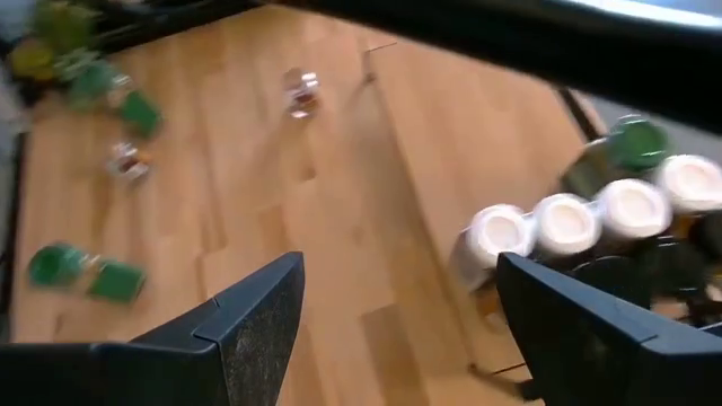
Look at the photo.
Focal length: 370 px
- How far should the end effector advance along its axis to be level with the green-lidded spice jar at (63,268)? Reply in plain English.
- Only counting the approach direction, the green-lidded spice jar at (63,268) is forward of the fingertip plane by 20.2 centimeters.
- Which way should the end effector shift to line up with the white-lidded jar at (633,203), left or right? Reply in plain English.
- To bring the tool in line with the white-lidded jar at (633,203), nudge it right.
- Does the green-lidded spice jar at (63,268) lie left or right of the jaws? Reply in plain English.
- The side of the gripper that the green-lidded spice jar at (63,268) is on is the left.
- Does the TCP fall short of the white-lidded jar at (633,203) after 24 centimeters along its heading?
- no
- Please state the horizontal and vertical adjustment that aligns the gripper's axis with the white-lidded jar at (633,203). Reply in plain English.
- The sideways and vertical offset from the gripper's axis to the white-lidded jar at (633,203) is 18.0 centimeters to the right and 3.5 centimeters down.
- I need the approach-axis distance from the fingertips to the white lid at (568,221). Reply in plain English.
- In the gripper's forward direction, the gap from the tips to the white lid at (568,221) measures 14.5 centimeters.
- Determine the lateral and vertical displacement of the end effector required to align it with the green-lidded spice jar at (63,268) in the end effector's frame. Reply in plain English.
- Aligning the claw with the green-lidded spice jar at (63,268) in the gripper frame takes 29.9 centimeters to the left and 12.1 centimeters down.
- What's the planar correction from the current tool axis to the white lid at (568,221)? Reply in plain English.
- To center the white lid at (568,221) on the tool axis, the gripper moves 13.3 centimeters to the right and 4.7 centimeters down.
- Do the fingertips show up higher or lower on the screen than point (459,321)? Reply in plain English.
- The fingertips are higher in the 2D image.
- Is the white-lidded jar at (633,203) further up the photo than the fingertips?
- Yes.
